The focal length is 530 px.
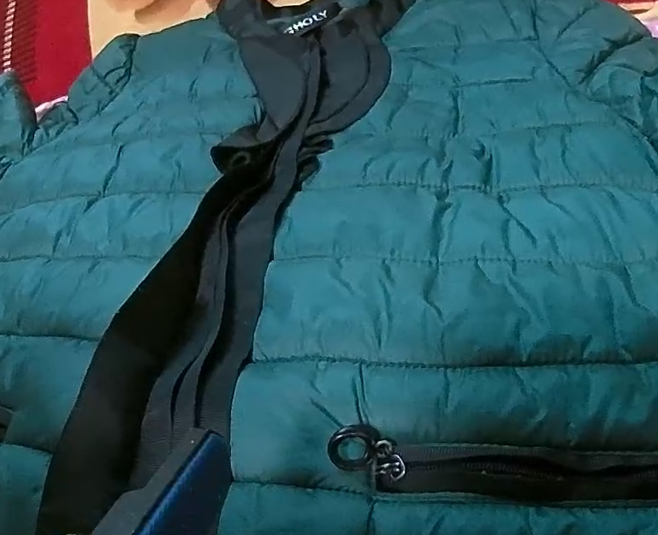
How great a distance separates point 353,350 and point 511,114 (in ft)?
0.55

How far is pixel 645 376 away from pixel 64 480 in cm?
19.6

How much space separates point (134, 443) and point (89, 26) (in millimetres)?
459

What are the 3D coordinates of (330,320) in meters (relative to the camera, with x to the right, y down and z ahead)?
(0.000, 0.019, 0.187)

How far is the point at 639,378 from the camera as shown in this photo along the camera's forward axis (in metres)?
0.14

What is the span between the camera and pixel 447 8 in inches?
13.53

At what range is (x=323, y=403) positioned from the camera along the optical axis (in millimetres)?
164

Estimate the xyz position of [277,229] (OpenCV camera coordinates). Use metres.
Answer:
(-0.022, -0.016, 0.227)

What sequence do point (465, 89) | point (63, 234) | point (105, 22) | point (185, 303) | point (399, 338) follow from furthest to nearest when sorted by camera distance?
1. point (105, 22)
2. point (465, 89)
3. point (63, 234)
4. point (185, 303)
5. point (399, 338)

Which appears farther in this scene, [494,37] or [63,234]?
[494,37]

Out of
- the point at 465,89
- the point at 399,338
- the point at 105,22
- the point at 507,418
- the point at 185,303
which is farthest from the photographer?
the point at 105,22

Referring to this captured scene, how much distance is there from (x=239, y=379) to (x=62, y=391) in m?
0.08

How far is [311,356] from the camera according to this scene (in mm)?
179

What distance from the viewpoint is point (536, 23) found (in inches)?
12.42

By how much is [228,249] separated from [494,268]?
0.364 feet

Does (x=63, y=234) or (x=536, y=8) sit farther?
(x=536, y=8)

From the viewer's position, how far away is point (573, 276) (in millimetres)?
178

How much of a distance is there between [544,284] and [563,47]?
201mm

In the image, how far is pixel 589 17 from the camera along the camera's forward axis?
11.89 inches

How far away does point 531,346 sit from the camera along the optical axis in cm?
16.1

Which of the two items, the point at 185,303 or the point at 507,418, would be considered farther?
the point at 185,303

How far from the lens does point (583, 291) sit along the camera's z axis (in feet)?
0.57

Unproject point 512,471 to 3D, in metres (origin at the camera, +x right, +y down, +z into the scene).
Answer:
(0.051, 0.059, 0.136)
